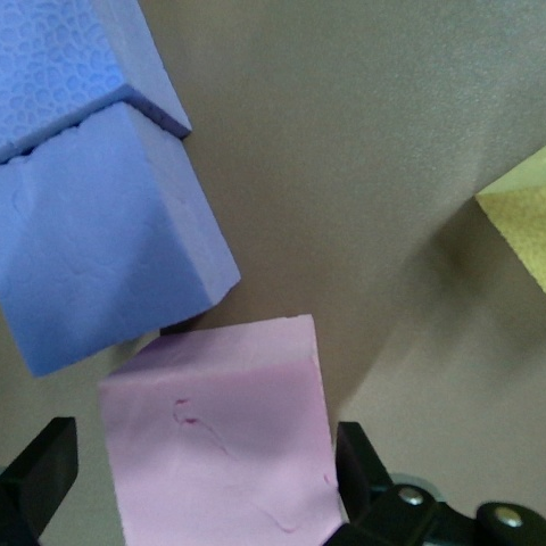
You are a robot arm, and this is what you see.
Q1. If the picture were mirrored top-to-bottom, would the pink block at pixel column 215, row 420 then sit nearer the top edge than the yellow cube at pixel column 542, row 205?
A1. Yes

Q2. In pixel coordinates, is x of the pink block at pixel column 215, row 420 minus x of the yellow cube at pixel column 542, row 205 negative or positive?
A2. Negative

Q3. Should a person facing the camera turn left to look at the yellow cube at pixel column 542, row 205?
A3. Yes

Q4. In standard image coordinates, where y grows downward, which of the yellow cube at pixel column 542, row 205 or the pink block at pixel column 215, row 420 has the smaller y value?
A4. The yellow cube

